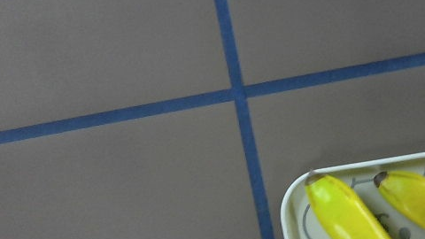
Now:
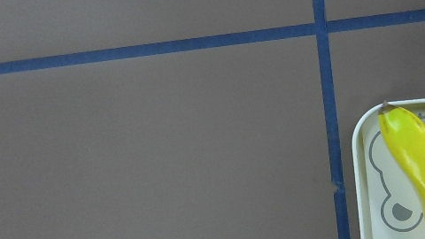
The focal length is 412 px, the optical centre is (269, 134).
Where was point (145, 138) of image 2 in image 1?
[57, 227]
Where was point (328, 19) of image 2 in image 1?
[245, 83]
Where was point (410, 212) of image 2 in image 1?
out of view
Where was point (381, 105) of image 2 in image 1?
[307, 174]
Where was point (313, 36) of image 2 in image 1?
[231, 103]
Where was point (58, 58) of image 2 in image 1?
out of view
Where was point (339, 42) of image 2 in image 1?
[260, 107]
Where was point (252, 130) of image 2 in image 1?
[174, 210]
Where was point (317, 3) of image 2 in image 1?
[233, 68]
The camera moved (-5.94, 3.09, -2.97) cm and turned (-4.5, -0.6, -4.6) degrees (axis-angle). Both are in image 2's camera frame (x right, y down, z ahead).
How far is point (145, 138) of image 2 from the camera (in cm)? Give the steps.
Match in image 1: (57, 227)
Lens distortion: small
Without the rotation = (57, 227) rotated by (4.5, 0.6, 4.6) degrees = (60, 176)
Parallax in x = 60 - 145 = -85 px
Pixels from centre = 60 - 269 = -209 px
Depth = (focal length * move right - pixels from centre * move ahead) / parallax = (412 * (-5.94) - (-209) * (-2.97)) / (-85) = (-2447.28 - 620.73) / (-85) = -3068.01 / (-85) = 36.1 cm
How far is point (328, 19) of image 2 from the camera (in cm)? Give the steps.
Match in image 1: (245, 83)
Lens distortion: small
Without the rotation = (245, 83) rotated by (4.5, 0.6, 4.6) degrees = (255, 48)
Parallax in x = 255 - 328 = -73 px
Pixels from centre = 255 - 269 = -14 px
Depth = (focal length * move right - pixels from centre * move ahead) / parallax = (412 * (-5.94) - (-14) * (-2.97)) / (-73) = (-2447.28 - 41.58) / (-73) = -2488.86 / (-73) = 34.1 cm
